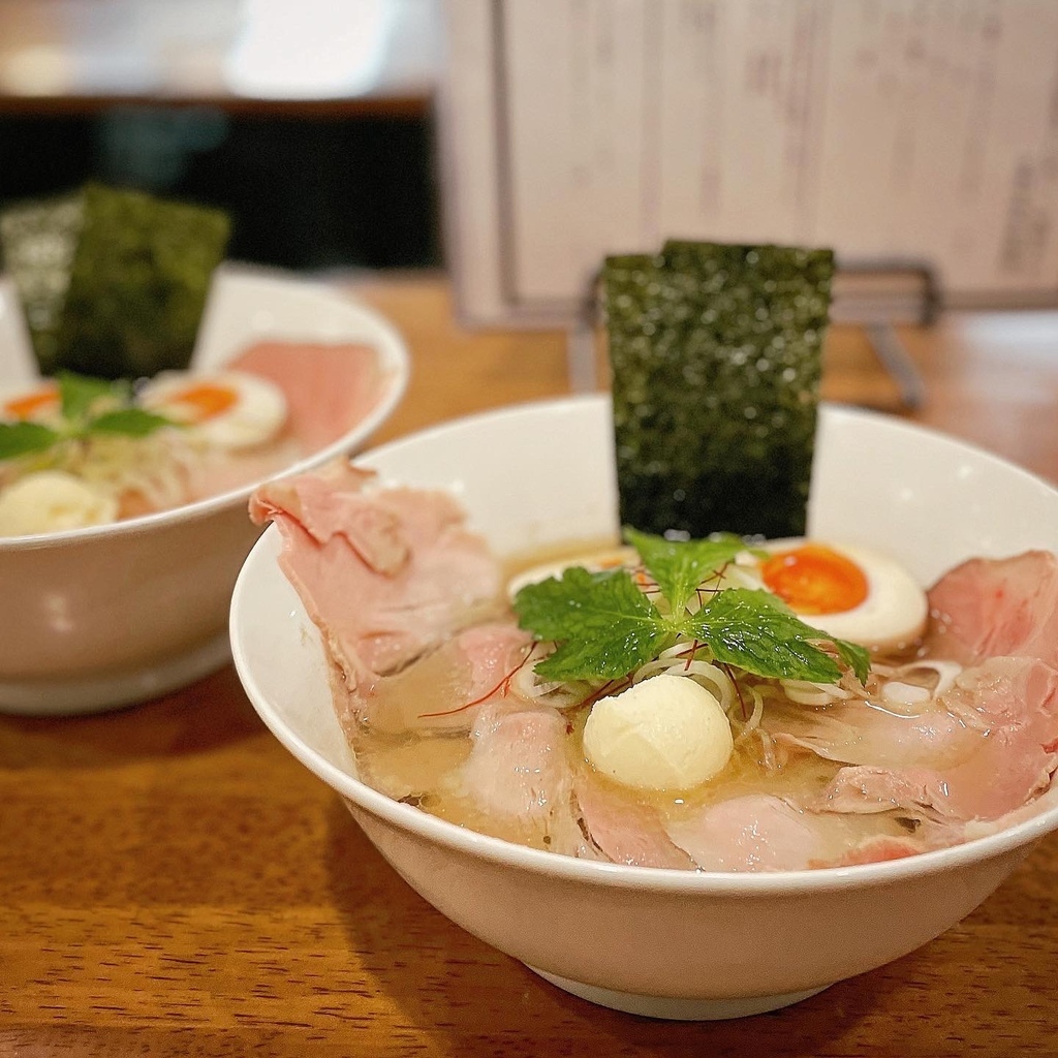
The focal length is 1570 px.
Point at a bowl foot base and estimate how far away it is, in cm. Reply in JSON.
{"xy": [677, 1004], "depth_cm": 31.6}
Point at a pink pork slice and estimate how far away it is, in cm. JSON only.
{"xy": [379, 566], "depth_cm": 38.3}
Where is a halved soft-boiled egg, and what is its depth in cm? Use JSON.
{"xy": [846, 590], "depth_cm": 39.9}
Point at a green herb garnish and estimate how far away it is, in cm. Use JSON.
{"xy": [651, 628], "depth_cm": 34.5}
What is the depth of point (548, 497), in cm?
43.9
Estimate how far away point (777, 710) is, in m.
0.357
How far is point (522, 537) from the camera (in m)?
0.436
